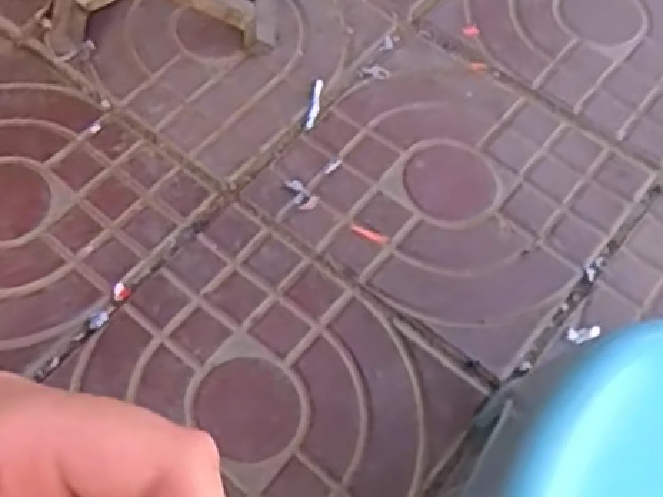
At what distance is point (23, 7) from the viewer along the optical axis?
3.206 ft

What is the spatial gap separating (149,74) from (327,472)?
45.9cm

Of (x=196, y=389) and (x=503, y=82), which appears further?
(x=503, y=82)

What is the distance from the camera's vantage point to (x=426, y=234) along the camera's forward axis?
0.89 meters

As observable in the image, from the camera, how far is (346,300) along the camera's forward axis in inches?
33.76

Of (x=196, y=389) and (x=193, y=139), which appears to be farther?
(x=193, y=139)

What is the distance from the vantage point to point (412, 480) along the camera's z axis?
0.78 meters

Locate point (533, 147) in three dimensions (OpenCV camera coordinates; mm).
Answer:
(206, -105, 949)

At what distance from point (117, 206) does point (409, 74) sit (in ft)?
1.15

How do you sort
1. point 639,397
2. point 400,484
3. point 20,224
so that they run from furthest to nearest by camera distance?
point 20,224
point 400,484
point 639,397

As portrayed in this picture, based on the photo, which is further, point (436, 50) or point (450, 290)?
point (436, 50)

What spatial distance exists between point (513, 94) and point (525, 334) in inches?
10.75

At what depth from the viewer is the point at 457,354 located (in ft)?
2.75

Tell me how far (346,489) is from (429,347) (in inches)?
6.01

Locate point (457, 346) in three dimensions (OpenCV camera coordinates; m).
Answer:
(0.112, 0.088, 0.843)

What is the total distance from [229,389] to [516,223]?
1.072ft

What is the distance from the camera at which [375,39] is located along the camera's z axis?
1.00 m

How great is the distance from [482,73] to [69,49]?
0.45 metres

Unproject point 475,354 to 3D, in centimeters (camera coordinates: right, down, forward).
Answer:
(12.7, 9.5, 83.9)

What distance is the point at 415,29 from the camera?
3.314ft

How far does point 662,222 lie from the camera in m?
0.92

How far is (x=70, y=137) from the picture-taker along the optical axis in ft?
2.98

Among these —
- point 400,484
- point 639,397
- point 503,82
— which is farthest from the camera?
point 503,82
